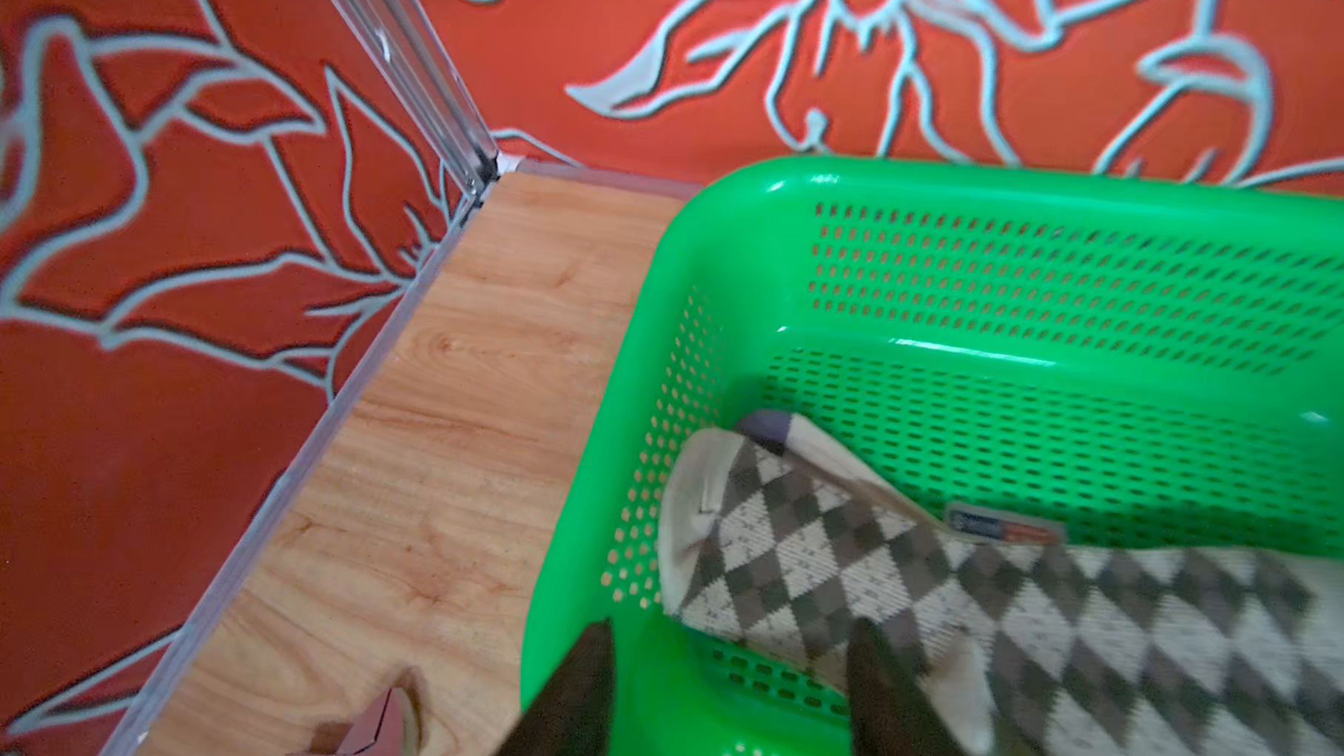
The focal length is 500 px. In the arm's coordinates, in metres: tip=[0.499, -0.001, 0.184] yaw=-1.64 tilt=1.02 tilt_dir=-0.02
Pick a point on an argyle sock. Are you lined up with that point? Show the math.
Argyle sock: pixel (1000, 593)
Where the gripper would land, going straight down: (745, 671)
Error right in the picture ≈ 0.107 m
Error up in the picture ≈ 0.024 m
Picture right, in the arm's axes = (cos(yaw), sin(yaw)) = (cos(-1.64), sin(-1.64)) = (-0.069, -0.998)
Picture up, in the arm's axes = (-sin(yaw), cos(yaw)) = (0.998, -0.069)
Move = error right × picture right + error up × picture up = 0.107 × (-0.069, -0.998) + 0.024 × (0.998, -0.069) = (0.017, -0.108) m
Target = tip + move = (0.499, -0.001) + (0.017, -0.108) = (0.516, -0.109) m
Length of the move = √(0.017² + (-0.108)²) = 0.109 m
Lined up (within 0.02 m)? 0.109 ≥ 0.02, so no
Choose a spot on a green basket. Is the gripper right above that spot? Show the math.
Green basket: pixel (1000, 256)
Where the gripper would land, going straight down: (745, 671)
Error right in the picture ≈ 0.131 m
Error up in the picture ≈ 0.161 m
Picture right, in the arm's axes = (cos(yaw), sin(yaw)) = (cos(-1.64), sin(-1.64)) = (-0.069, -0.998)
Picture up, in the arm's axes = (-sin(yaw), cos(yaw)) = (0.998, -0.069)
Move = error right × picture right + error up × picture up = 0.131 × (-0.069, -0.998) + 0.161 × (0.998, -0.069) = (0.152, -0.142) m
Target = tip + move = (0.499, -0.001) + (0.152, -0.142) = (0.651, -0.143) m
Length of the move = √(0.152² + (-0.142)²) = 0.208 m
Lined up (within 0.02 m)? 0.208 ≥ 0.02, so no
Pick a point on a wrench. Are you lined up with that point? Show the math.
Wrench: pixel (360, 748)
Where the gripper would land, going straight down: (745, 671)
Error right in the picture ≈ -0.172 m
Error up in the picture ≈ -0.028 m
Picture right, in the arm's axes = (cos(yaw), sin(yaw)) = (cos(-1.64), sin(-1.64)) = (-0.069, -0.998)
Picture up, in the arm's axes = (-sin(yaw), cos(yaw)) = (0.998, -0.069)
Move = error right × picture right + error up × picture up = -0.172 × (-0.069, -0.998) + (-0.028) × (0.998, -0.069) = (-0.016, 0.174) m
Target = tip + move = (0.499, -0.001) + (-0.016, 0.174) = (0.483, 0.173) m
Length of the move = √((-0.016)² + 0.174²) = 0.175 m
Lined up (within 0.02 m)? 0.175 ≥ 0.02, so no
